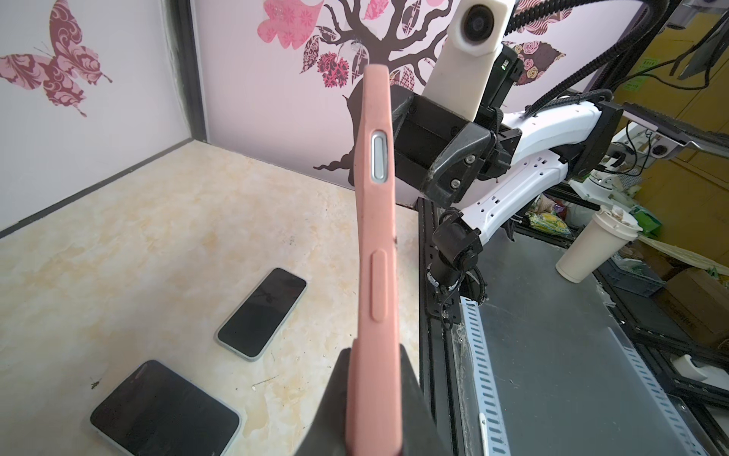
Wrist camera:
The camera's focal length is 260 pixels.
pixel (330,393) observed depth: 68 millimetres
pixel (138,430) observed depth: 279 millimetres
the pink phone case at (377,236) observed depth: 71 millimetres
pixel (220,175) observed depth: 665 millimetres
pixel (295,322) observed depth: 425 millimetres
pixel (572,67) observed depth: 595 millimetres
